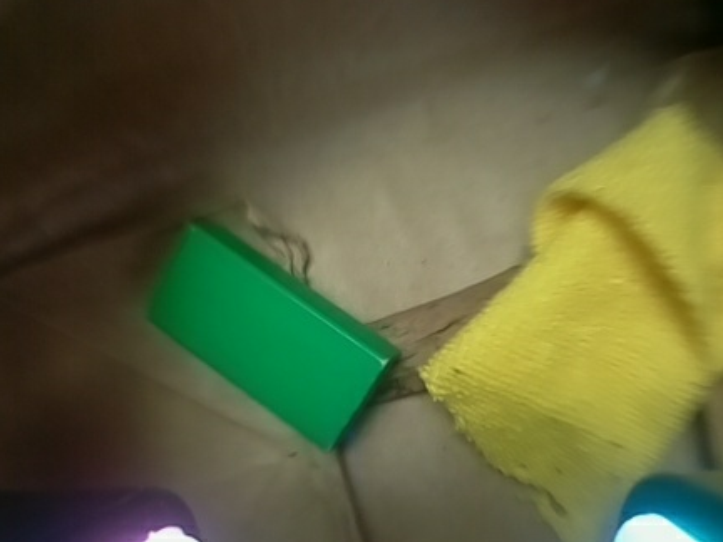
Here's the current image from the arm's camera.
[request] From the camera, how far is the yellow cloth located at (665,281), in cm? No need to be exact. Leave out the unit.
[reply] 13
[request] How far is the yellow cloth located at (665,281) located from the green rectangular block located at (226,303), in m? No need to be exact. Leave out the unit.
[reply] 0.11
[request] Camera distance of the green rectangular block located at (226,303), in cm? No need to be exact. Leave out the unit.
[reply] 14
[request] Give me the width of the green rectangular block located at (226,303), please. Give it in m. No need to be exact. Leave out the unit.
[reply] 0.03
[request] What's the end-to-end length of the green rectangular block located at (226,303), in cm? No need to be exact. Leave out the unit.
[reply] 6
